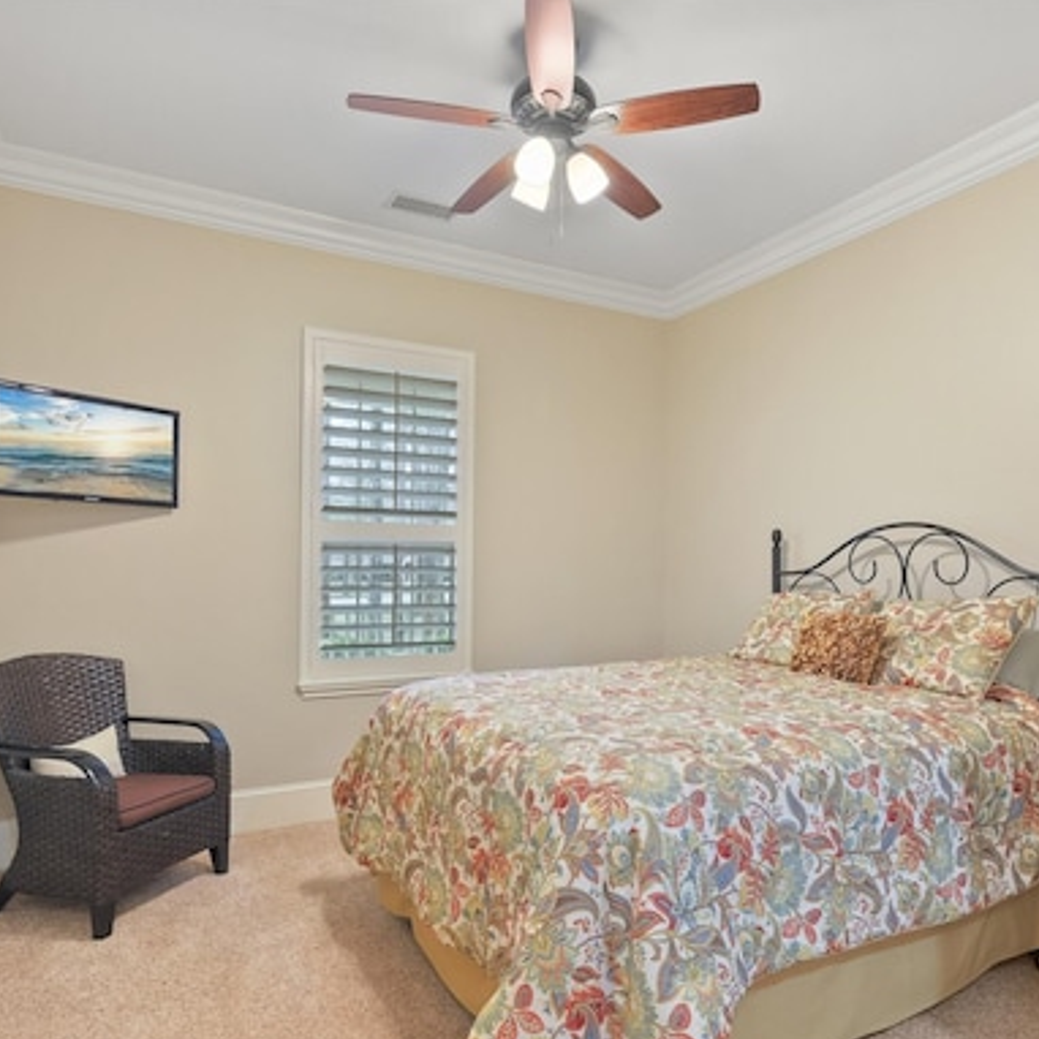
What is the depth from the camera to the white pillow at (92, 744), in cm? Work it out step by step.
Opposite edges: (31, 768), (120, 750)
True size parallel to the image plane: about 36.9 cm
Size in the image = sqrt((120 - 31)^2 + (768 - 750)^2) = 91 px
Focal length: about 790 px
Depth = focal length * true size / size in the image = 790 * 36.9 / 91 = 320.3 cm
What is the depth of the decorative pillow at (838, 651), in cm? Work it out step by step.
Opposite edges: (796, 633), (885, 651)
True size parallel to the image plane: about 35.5 cm
Size in the image = sqrt((885 - 796)^2 + (651 - 633)^2) = 91 px
Depth = focal length * true size / size in the image = 790 * 35.5 / 91 = 308.2 cm
